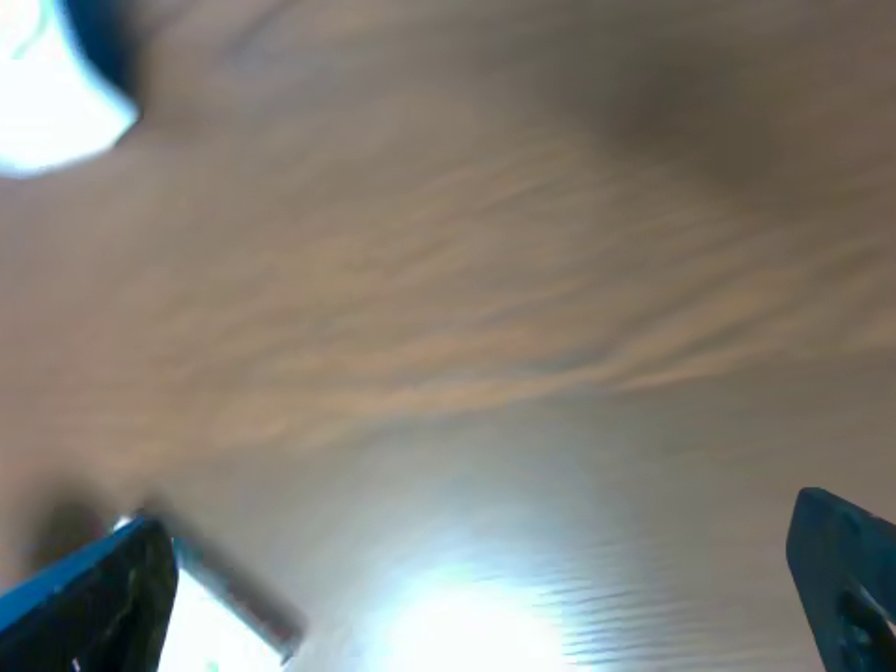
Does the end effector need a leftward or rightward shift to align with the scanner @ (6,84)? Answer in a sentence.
The lateral correction needed for the scanner @ (6,84) is to the left.
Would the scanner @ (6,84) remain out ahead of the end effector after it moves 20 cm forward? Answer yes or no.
yes
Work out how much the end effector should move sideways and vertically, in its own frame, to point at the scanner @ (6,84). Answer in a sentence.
It's 25.5 cm left and 5.9 cm up in the gripper's frame.
